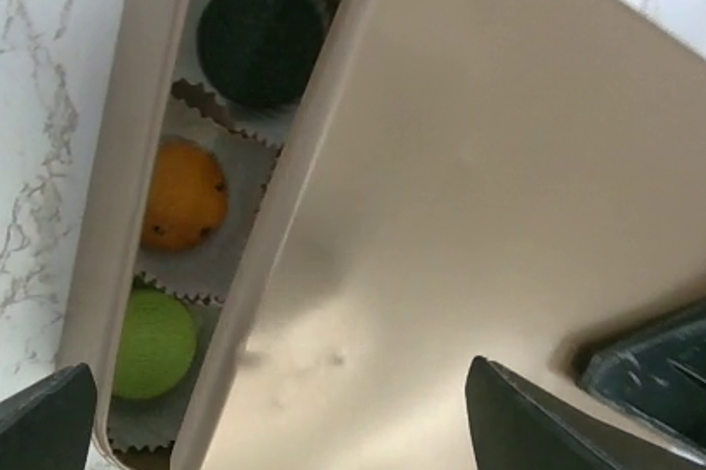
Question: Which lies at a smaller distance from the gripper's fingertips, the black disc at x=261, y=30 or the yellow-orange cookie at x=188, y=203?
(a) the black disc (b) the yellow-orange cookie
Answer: (b)

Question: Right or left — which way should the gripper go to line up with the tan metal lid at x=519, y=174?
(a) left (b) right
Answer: (b)

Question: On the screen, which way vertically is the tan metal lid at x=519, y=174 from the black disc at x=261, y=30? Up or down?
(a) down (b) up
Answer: (a)

